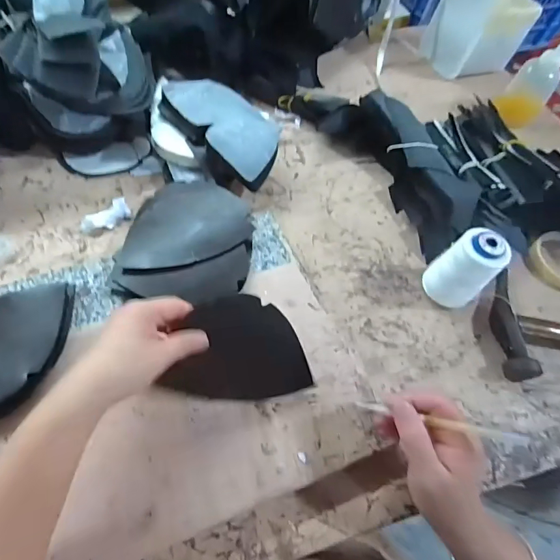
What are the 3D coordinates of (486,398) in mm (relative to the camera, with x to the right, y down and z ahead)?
(211, 120, 474)

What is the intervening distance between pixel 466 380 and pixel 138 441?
348 millimetres

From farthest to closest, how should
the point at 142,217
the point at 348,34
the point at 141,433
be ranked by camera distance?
1. the point at 348,34
2. the point at 142,217
3. the point at 141,433

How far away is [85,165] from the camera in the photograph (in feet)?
1.810

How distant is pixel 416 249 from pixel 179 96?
391 mm

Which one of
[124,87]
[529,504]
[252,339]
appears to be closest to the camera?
[252,339]

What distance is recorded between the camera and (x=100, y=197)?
531mm

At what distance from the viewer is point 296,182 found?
0.592 metres

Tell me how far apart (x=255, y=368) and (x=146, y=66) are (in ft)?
1.646

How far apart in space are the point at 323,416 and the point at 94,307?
270 millimetres

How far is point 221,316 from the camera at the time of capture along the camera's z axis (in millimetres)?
436

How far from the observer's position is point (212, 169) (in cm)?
54.1

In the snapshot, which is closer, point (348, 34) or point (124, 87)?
point (124, 87)

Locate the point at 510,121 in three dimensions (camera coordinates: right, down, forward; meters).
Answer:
(0.366, -0.261, 0.687)

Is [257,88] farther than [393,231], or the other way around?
[257,88]

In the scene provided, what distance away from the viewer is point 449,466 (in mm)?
346

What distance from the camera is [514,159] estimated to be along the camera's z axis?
598 millimetres

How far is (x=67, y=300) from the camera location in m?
0.423

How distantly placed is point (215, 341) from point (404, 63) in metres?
0.647

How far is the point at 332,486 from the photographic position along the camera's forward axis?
41.1 cm

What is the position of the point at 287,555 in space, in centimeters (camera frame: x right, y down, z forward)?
(0.2, 23.3, 37.7)

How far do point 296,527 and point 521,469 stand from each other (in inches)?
8.80
